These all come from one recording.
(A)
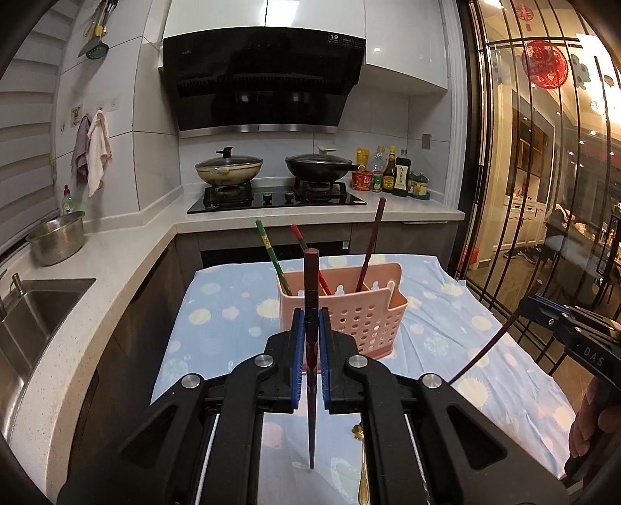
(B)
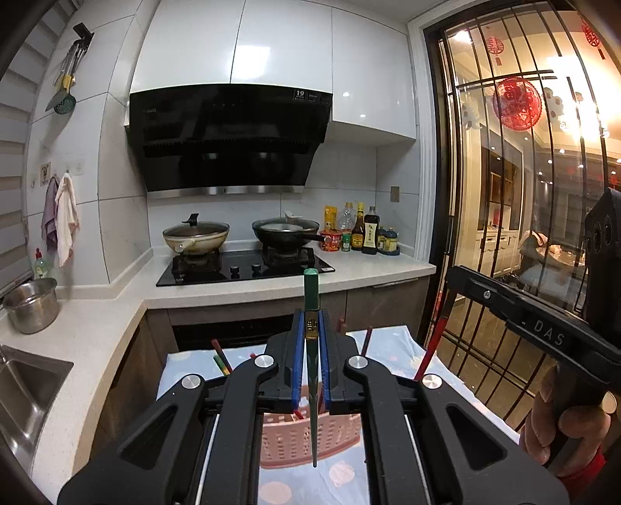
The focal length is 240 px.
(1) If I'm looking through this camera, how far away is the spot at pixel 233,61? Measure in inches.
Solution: 28.9 inches
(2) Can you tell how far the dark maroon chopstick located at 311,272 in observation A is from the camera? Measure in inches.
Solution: 3.9 inches
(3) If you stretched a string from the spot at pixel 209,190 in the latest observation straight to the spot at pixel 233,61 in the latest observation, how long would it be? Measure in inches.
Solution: 26.9 inches
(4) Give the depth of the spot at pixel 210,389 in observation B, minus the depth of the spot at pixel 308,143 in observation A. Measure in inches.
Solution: -48.6 inches
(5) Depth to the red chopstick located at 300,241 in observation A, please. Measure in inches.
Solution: 12.4 inches
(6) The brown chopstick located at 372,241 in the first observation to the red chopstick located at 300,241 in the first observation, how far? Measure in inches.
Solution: 3.9 inches
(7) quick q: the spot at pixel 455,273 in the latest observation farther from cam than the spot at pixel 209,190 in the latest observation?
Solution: no
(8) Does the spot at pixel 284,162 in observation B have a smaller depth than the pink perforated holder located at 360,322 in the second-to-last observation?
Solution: no
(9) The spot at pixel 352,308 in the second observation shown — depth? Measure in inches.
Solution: 39.7 inches
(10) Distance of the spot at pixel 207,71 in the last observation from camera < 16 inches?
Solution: no
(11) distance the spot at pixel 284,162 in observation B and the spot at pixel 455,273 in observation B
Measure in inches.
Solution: 45.9 inches
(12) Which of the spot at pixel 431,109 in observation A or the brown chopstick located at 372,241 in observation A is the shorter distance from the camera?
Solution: the brown chopstick located at 372,241 in observation A
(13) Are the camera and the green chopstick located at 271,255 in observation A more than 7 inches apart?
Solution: yes
